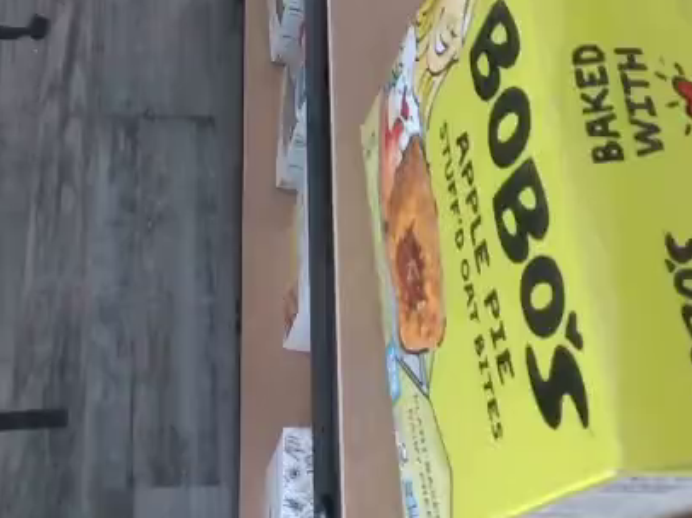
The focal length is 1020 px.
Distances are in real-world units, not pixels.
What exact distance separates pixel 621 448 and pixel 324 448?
179 millimetres

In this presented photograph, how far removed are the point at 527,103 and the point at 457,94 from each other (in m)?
0.043

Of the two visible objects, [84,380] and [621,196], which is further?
[84,380]

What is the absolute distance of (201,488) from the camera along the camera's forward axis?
102.5cm

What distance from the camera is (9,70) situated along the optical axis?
1169mm

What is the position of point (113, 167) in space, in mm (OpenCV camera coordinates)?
(-260, -102, 1138)

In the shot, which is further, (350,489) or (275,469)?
(275,469)

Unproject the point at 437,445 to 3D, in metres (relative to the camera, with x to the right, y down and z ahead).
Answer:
(0.026, 0.053, 0.293)

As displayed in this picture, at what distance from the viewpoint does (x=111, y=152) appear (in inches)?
45.08

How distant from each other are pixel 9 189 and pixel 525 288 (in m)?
0.977

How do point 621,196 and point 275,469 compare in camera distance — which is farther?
point 275,469

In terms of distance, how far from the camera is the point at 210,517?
1016mm

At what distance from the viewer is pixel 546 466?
224mm

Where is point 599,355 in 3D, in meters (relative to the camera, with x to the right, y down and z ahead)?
(0.049, 0.019, 0.202)

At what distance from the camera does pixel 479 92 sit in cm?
25.6

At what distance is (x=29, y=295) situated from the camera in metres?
1.073

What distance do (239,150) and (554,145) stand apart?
968mm

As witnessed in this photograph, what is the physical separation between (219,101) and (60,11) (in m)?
0.222

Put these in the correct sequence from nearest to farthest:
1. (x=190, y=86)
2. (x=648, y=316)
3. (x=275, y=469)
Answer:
(x=648, y=316) → (x=275, y=469) → (x=190, y=86)

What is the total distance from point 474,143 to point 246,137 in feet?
2.816

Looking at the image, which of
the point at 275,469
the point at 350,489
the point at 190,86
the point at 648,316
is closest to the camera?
the point at 648,316

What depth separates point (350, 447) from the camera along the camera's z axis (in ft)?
1.114

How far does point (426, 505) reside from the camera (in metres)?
0.305
